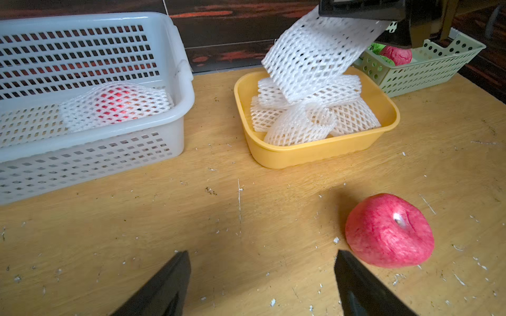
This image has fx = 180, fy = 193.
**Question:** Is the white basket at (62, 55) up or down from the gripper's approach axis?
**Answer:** up

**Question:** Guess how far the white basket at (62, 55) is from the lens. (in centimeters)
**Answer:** 28.4

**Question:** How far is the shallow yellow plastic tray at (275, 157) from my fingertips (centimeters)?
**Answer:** 15.5

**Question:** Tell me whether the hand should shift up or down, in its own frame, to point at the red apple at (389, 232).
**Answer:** down

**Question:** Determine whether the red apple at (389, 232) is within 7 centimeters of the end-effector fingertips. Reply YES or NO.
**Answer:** NO

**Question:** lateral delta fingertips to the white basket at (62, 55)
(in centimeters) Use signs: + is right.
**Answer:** -31.5

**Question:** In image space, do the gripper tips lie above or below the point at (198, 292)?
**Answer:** above

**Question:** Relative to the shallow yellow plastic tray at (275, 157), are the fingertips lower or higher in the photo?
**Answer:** lower

